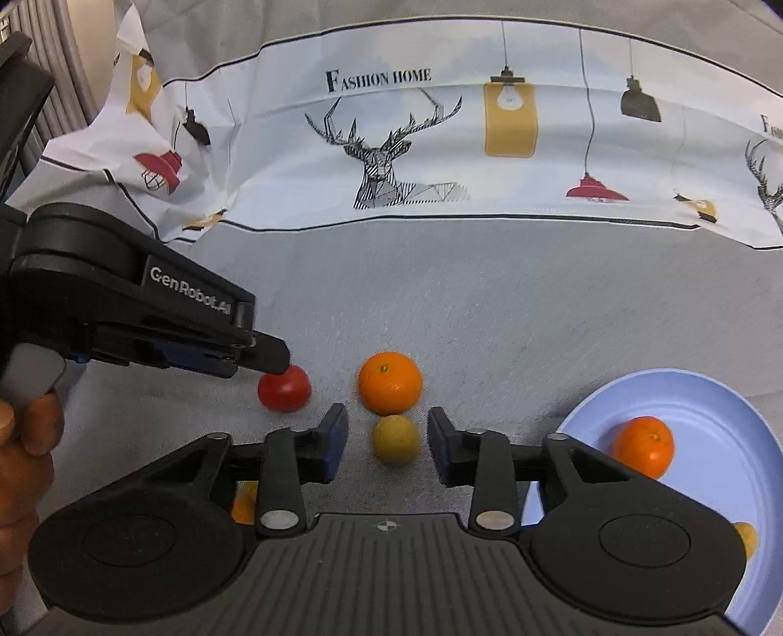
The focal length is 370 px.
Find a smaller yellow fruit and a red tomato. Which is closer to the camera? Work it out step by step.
Smaller yellow fruit: pixel (395, 436), depth ≈ 19.2 cm
Red tomato: pixel (284, 394), depth ≈ 21.5 cm
Depths: 19.2 < 21.5
Closer: smaller yellow fruit
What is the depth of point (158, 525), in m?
0.05
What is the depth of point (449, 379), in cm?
23.2
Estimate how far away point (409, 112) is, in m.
0.39
